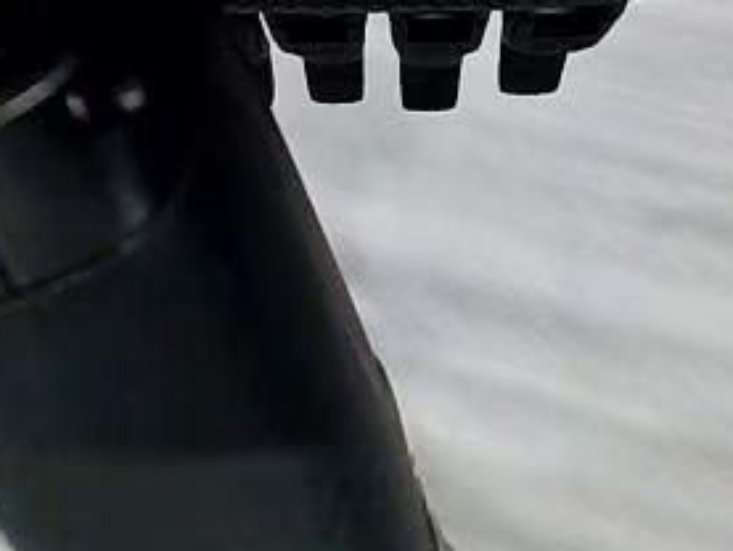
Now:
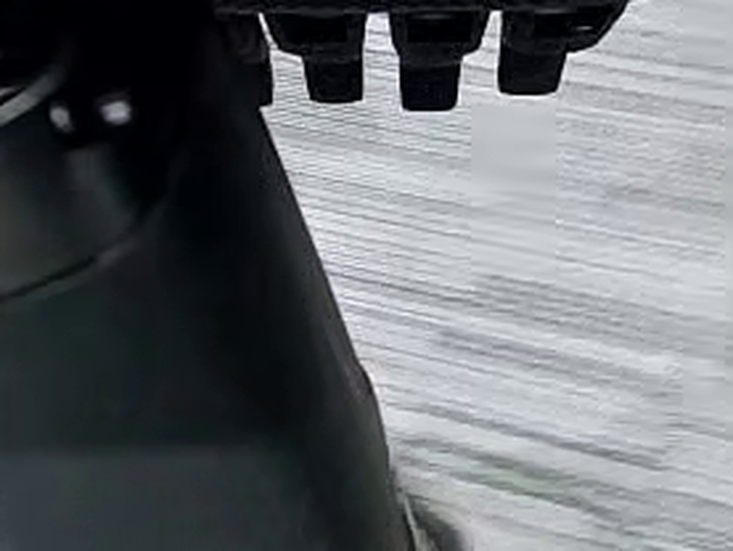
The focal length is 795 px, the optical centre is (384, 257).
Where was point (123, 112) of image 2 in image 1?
on the gripper
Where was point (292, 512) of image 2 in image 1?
on the gripper
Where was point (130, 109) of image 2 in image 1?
on the gripper
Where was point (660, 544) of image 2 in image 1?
hidden
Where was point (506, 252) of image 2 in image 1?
hidden
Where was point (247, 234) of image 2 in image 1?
on the gripper
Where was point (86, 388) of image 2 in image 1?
on the gripper
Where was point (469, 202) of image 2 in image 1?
hidden
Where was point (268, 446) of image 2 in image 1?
on the gripper
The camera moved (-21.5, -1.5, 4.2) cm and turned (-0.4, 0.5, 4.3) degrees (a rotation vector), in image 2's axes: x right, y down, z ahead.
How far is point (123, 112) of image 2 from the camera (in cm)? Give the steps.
Match in image 1: it moves with the camera, so can't triangulate
Depth ~ 4.8 cm
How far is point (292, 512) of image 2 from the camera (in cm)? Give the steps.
Match in image 1: it moves with the camera, so can't triangulate
Depth ~ 6.3 cm
